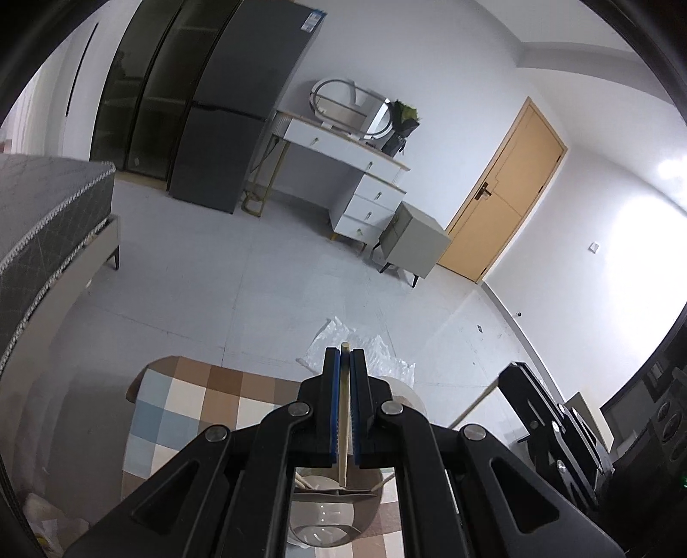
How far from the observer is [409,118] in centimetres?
158.5

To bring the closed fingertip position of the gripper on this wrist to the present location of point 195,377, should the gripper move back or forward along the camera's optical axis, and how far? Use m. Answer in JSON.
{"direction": "forward", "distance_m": 0.265}

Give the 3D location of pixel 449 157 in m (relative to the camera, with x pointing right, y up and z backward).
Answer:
(0.941, 1.191, -1.982)

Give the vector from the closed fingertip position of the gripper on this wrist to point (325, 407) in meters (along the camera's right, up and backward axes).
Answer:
(-0.005, -0.003, 0.050)

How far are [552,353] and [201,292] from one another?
292.1 centimetres

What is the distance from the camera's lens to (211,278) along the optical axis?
3.559ft

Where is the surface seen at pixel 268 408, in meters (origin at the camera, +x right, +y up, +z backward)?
(-0.132, -0.205, -0.426)

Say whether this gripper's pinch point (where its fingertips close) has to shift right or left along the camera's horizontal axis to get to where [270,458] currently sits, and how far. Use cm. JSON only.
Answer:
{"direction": "left", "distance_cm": 1.8}

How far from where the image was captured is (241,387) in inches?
16.97

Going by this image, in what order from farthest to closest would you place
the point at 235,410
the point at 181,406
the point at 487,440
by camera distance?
1. the point at 235,410
2. the point at 181,406
3. the point at 487,440

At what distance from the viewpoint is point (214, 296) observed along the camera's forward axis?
101.5 cm

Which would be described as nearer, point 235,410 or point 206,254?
point 235,410

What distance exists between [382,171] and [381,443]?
175.6 centimetres

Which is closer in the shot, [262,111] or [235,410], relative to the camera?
[235,410]

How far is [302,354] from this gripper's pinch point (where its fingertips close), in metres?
0.924

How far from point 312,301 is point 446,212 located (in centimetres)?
176.1

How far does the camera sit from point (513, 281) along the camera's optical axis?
2.630 metres

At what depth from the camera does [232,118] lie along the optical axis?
3.754ft

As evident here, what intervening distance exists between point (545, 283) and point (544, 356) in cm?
77.6

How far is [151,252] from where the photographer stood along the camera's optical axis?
987mm

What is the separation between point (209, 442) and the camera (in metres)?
0.060

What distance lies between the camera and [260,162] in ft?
5.580

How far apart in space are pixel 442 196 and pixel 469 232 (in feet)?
1.946

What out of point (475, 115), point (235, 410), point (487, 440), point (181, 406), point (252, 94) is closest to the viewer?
point (487, 440)

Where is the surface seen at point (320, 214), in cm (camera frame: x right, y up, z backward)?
(-19.1, 65.4, -215.3)

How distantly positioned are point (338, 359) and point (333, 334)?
1073mm

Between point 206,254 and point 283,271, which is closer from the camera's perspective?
point 206,254
